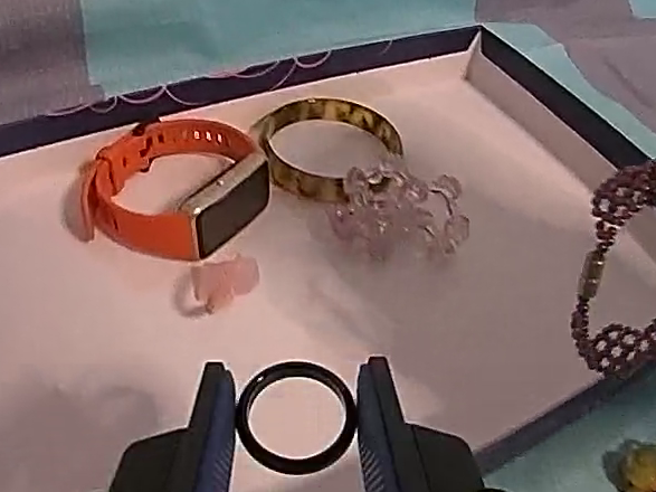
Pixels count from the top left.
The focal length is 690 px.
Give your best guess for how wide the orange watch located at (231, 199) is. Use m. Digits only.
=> 0.070
